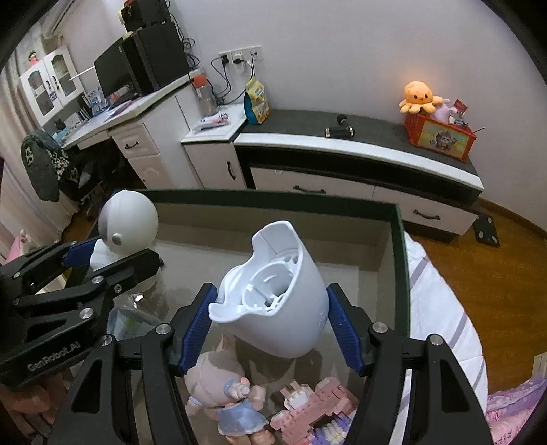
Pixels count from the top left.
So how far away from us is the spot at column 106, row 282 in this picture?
Estimated at 8.5 centimetres.

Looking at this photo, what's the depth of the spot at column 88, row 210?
I'd estimate 143.1 centimetres.

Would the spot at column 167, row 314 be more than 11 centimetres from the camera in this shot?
yes

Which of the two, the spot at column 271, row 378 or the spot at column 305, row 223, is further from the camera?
The spot at column 305, row 223, it's more distant.

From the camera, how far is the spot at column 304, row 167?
I'd estimate 88.8 centimetres.

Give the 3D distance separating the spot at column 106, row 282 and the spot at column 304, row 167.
They're about 89.8 centimetres apart.

